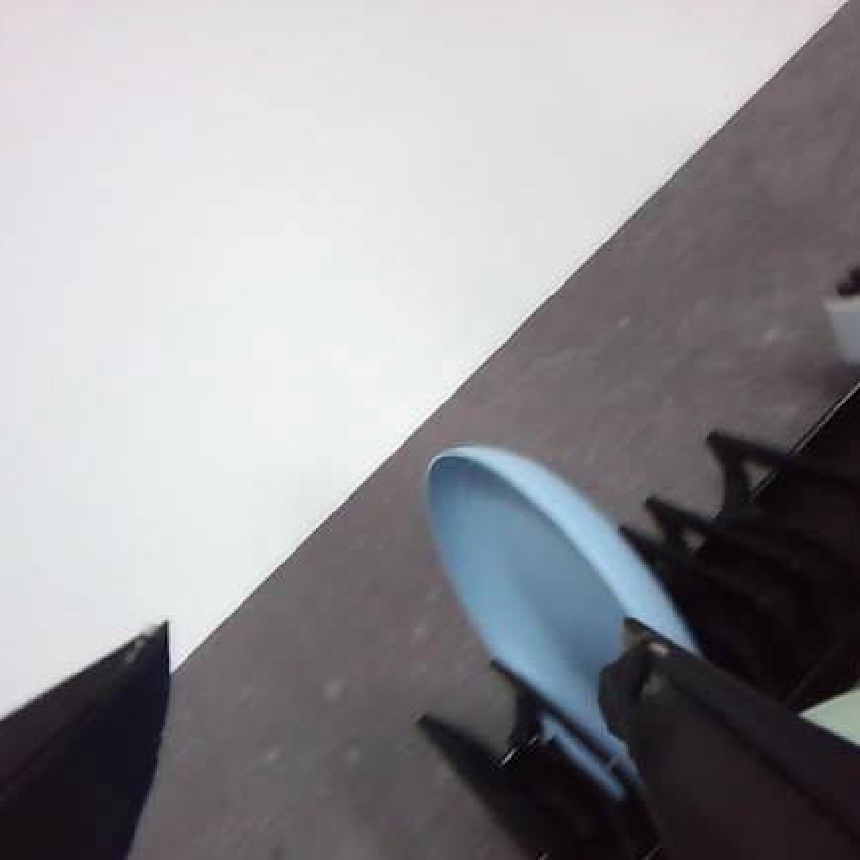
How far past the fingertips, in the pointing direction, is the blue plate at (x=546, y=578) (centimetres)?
30.2 centimetres or so.
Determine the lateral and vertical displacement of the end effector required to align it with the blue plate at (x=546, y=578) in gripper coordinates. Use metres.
In the end effector's frame, pointing the fingers straight at the blue plate at (x=546, y=578) calls for a shift of 0.080 metres to the right and 0.143 metres down.
